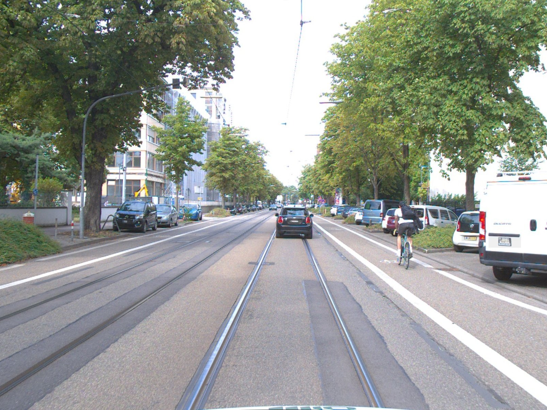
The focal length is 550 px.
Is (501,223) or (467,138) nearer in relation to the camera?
(501,223)

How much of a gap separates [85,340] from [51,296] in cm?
314

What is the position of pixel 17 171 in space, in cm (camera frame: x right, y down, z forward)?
(-2189, -272, 4762)

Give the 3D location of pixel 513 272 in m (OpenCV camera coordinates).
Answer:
(5.84, 1.56, 13.36)

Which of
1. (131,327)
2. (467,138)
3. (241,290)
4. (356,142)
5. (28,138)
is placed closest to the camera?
(131,327)

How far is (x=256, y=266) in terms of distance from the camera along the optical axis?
13.7m

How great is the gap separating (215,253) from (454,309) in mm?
9895

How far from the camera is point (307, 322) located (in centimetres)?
725

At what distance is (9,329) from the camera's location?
21.7ft

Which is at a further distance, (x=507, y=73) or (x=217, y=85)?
(x=217, y=85)

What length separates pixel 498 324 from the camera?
7482 millimetres

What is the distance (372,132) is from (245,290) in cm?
3194

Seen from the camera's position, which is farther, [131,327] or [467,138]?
[467,138]

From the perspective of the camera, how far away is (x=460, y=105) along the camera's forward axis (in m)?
20.4

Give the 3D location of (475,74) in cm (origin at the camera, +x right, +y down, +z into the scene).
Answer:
(772, -473, 2091)

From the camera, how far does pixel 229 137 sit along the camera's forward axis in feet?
243

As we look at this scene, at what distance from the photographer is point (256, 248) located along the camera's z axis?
1883 cm

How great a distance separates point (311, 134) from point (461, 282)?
49791mm

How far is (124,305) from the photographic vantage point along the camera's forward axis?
27.0ft

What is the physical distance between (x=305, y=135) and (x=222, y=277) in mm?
50509

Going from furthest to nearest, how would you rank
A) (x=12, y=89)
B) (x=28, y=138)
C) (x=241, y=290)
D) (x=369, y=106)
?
1. (x=28, y=138)
2. (x=369, y=106)
3. (x=12, y=89)
4. (x=241, y=290)

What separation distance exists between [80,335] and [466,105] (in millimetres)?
19326

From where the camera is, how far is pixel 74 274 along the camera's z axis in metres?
12.0
